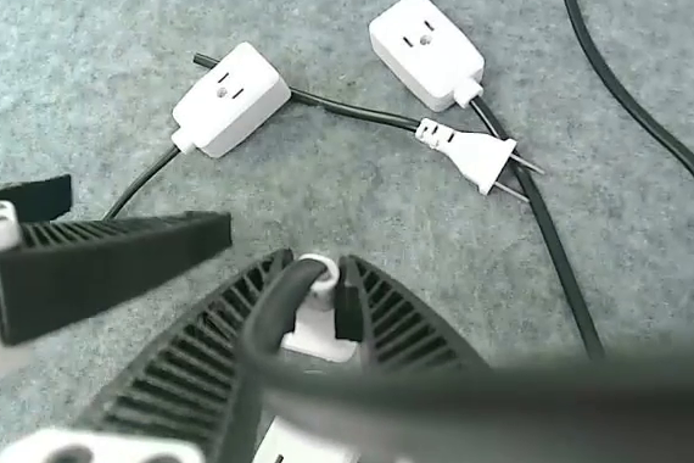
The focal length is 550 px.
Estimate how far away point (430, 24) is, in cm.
24.3
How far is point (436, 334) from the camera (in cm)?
10.1
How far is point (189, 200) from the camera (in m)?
0.256
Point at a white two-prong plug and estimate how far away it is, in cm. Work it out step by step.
Location: (481, 156)
Endpoints: (471, 181), (483, 134)
Size in pixels = √((483 - 471)² + (181 - 134)²) = 49 px
Real size ≈ 2.0 cm
Depth = focal length · real size / size in pixels = 550 · 2.0 / 49 = 22.4 cm
